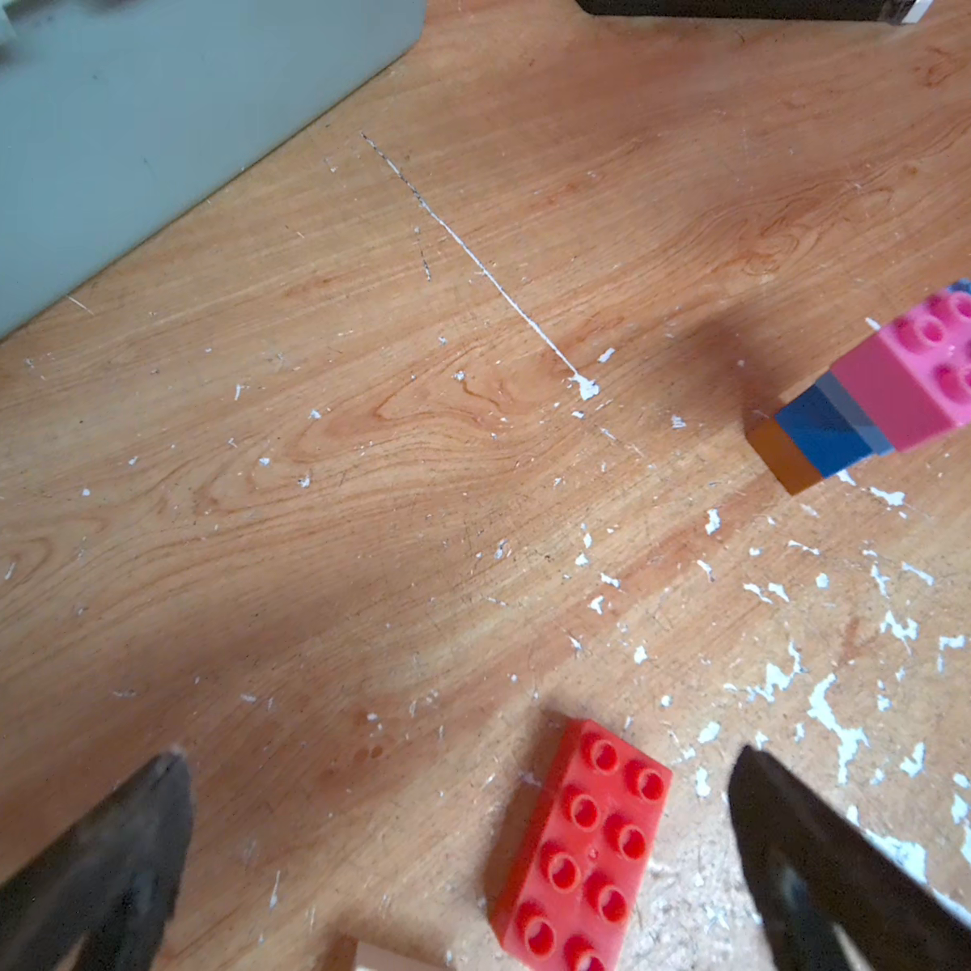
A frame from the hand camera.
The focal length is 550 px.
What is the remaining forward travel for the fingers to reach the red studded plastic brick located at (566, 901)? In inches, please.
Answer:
1.1
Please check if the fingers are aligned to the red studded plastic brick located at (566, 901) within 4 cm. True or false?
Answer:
false
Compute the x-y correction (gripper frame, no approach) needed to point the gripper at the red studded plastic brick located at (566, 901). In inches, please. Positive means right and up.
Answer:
[1.3, -3.6]
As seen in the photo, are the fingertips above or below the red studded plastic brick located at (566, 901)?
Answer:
above
